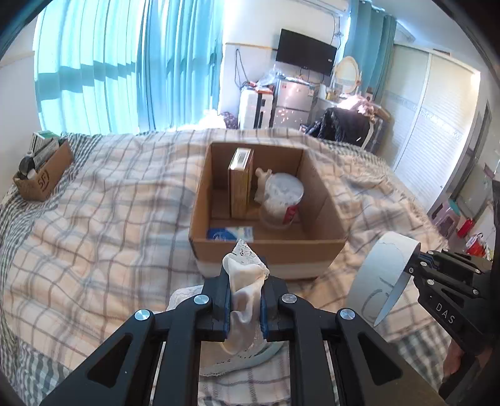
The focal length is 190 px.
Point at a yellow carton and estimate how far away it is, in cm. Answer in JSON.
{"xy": [240, 184], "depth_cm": 30.2}
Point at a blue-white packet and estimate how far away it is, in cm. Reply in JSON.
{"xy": [231, 233], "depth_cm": 30.3}
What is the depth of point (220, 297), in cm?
7.8
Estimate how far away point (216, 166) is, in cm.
37.3
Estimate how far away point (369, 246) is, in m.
0.318
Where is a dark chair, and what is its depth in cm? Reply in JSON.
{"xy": [344, 125], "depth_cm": 115.6}
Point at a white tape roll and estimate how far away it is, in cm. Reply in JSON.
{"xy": [381, 275], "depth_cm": 9.8}
